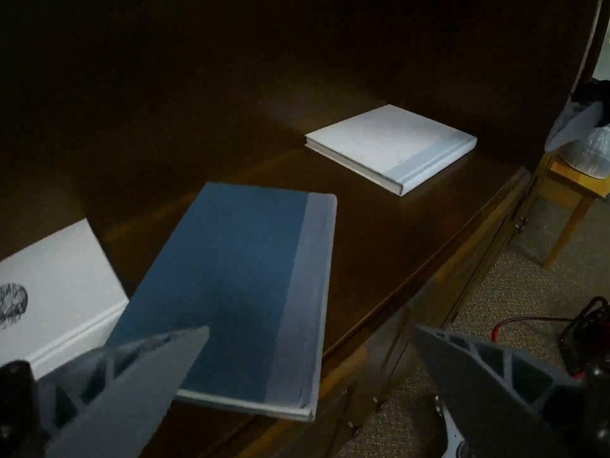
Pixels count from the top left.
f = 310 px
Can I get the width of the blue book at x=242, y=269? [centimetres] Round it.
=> 16
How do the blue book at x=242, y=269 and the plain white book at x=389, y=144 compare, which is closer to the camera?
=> blue book
